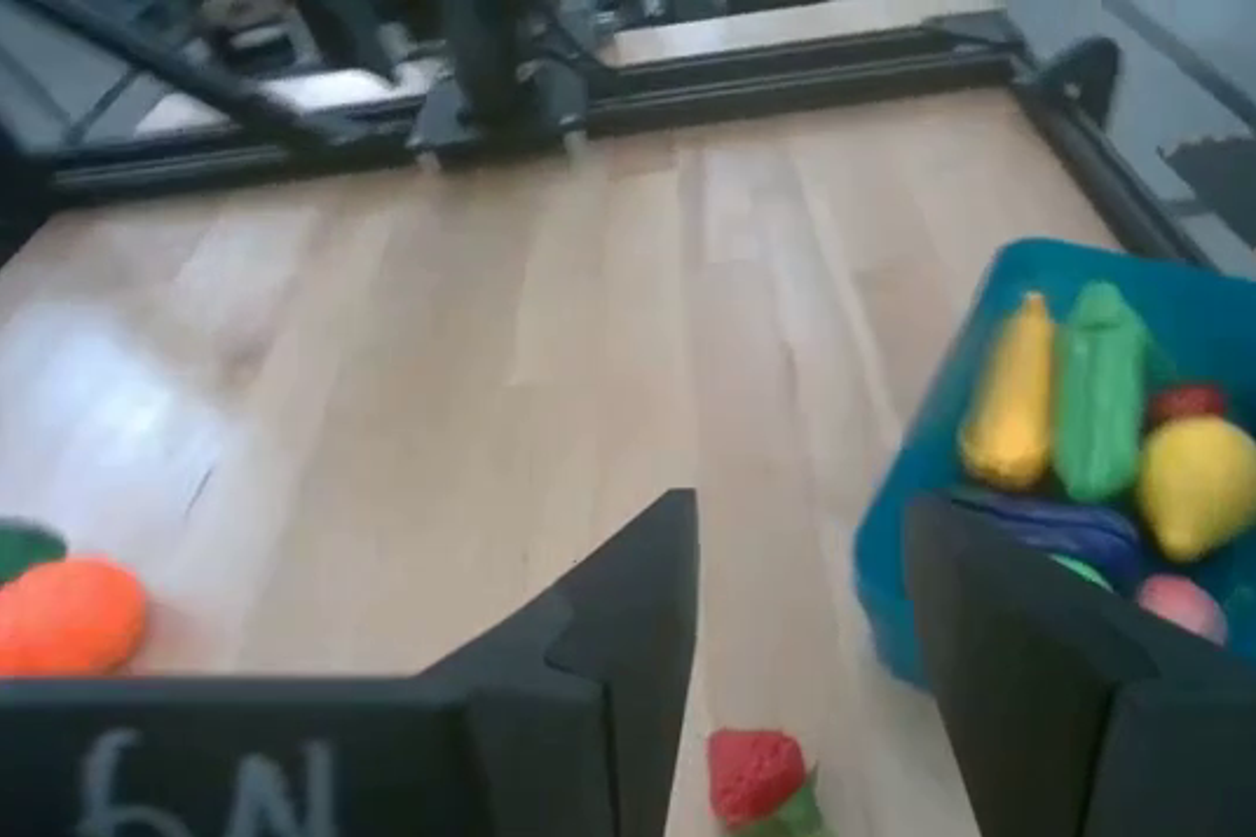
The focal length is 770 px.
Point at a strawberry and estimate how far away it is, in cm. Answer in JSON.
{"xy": [755, 758], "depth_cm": 23.6}
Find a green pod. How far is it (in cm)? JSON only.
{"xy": [1104, 331], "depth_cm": 29.6}
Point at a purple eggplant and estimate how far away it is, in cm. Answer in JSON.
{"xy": [1083, 531], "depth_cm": 26.3}
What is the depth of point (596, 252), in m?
0.47
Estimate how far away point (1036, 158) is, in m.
0.49
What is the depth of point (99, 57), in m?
0.51
